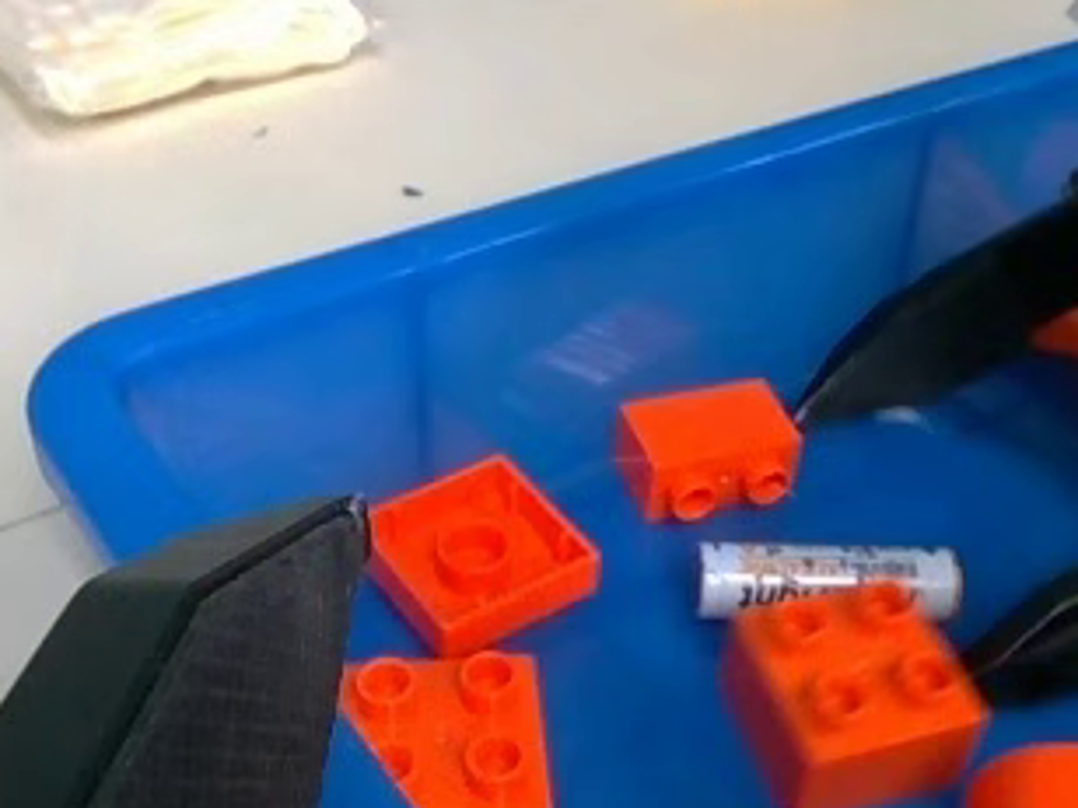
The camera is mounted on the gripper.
depth of the battery (centimeters): 23.1
the orange brick depth (from camera) (centimeters): 20.6
object width the orange brick (centimeters): 3.3
